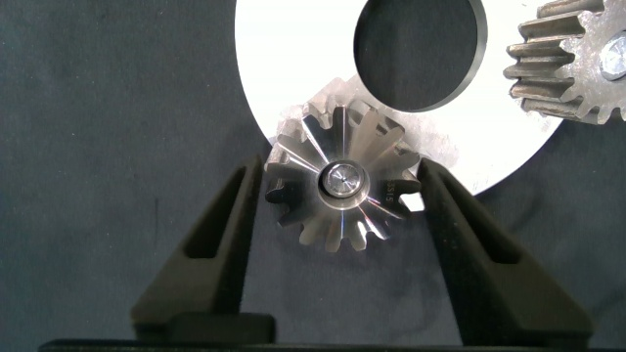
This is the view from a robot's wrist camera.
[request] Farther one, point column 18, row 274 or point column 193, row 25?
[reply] Point column 18, row 274
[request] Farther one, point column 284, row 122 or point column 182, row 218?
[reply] Point column 182, row 218
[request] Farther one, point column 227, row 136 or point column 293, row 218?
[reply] Point column 227, row 136
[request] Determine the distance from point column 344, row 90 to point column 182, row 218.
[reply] 95 mm
